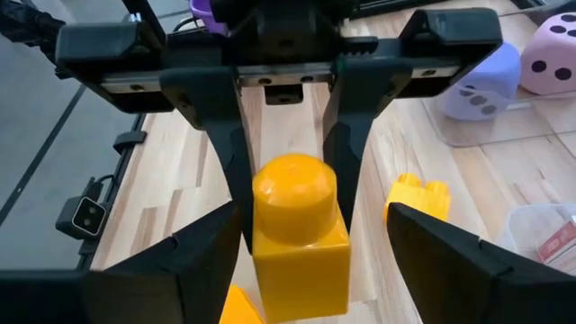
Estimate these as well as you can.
How far across, left or right, is the yellow block at [428, 199] from the jaws?
1) 0.145 m to the right
2) 0.145 m to the left
1
how far in front of the tool tip is the yellow block at [428, 199], along the approach
1) 0.109 m
2) 0.034 m
3) 0.061 m
4) 0.196 m
4
